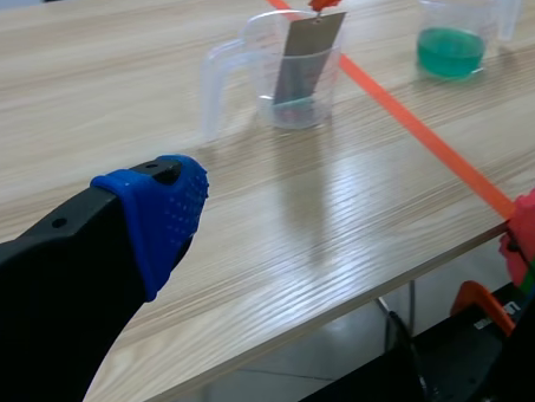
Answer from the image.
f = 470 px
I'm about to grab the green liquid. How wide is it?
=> 7.1 centimeters
